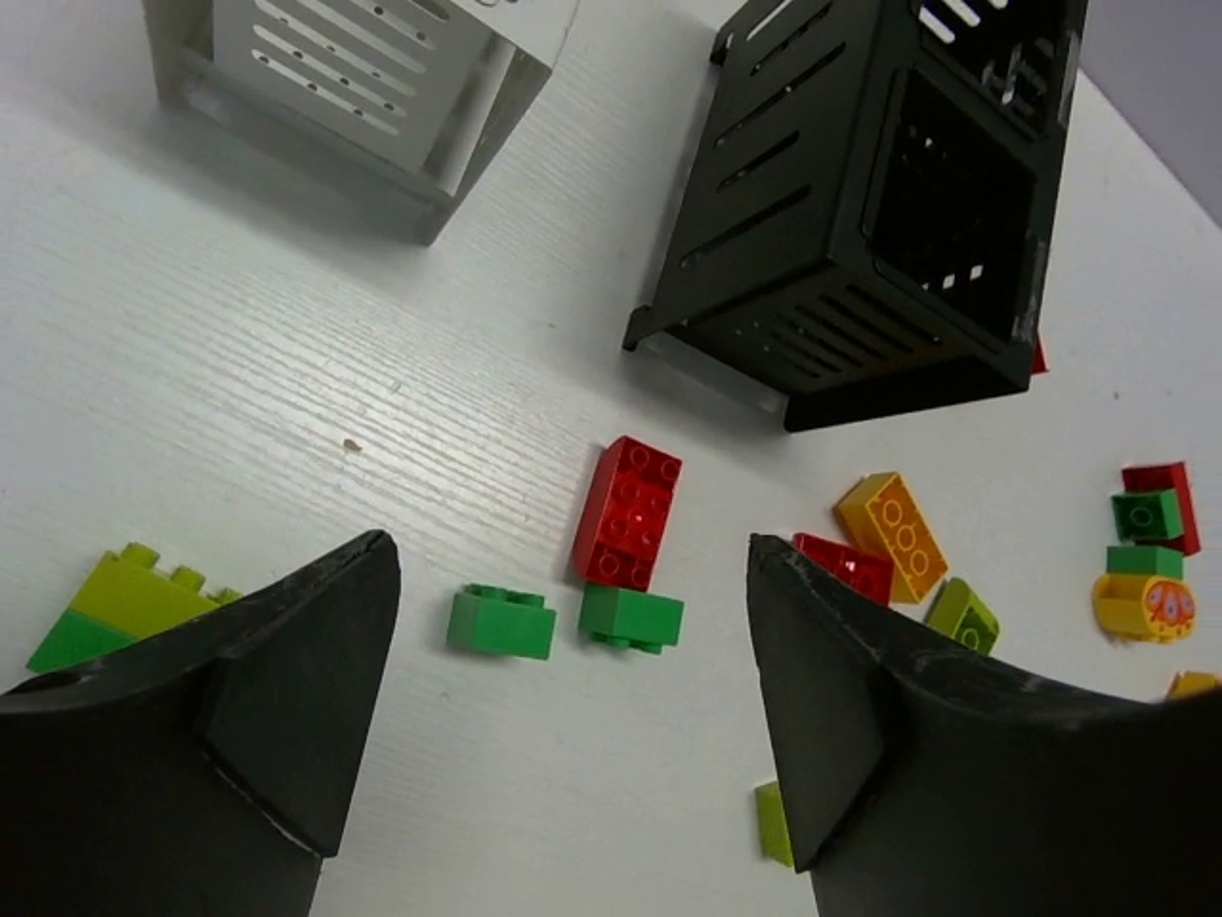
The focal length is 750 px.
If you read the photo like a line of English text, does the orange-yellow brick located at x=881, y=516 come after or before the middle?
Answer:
after
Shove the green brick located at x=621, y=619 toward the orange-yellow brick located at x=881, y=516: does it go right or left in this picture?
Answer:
right
